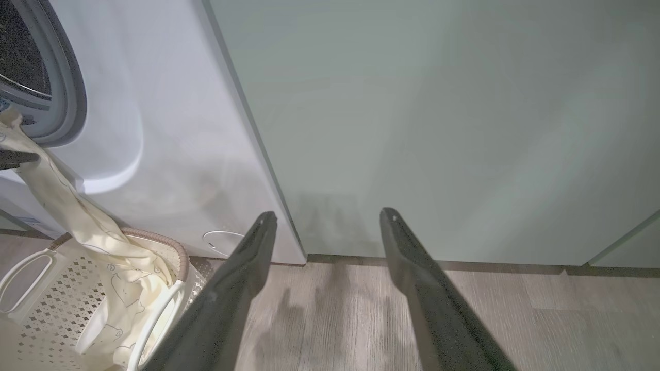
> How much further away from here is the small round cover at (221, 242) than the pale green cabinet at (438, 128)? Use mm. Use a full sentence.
With the pale green cabinet at (438, 128) set to zero depth, the small round cover at (221, 242) sits at 208 millimeters.
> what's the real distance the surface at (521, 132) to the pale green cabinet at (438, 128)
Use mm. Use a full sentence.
distance from the surface at (521, 132) to the pale green cabinet at (438, 128) is roughly 64 millimeters
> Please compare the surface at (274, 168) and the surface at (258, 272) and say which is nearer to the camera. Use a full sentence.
In the depth comparison of the surface at (274, 168) and the surface at (258, 272), the closer one is the surface at (258, 272).
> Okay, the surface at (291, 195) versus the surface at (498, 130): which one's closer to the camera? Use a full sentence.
Comparing the surface at (291, 195) with the surface at (498, 130), the nearer to the camera is the surface at (498, 130).
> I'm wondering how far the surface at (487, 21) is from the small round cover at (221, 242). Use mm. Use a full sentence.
Going straight from the small round cover at (221, 242) to the surface at (487, 21) covers 417 millimeters.
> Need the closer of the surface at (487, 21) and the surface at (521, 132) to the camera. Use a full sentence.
Checking the surface at (487, 21) against the surface at (521, 132), the one with less depth is the surface at (487, 21).
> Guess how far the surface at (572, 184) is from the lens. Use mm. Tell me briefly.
The surface at (572, 184) is at a depth of 227 millimeters.
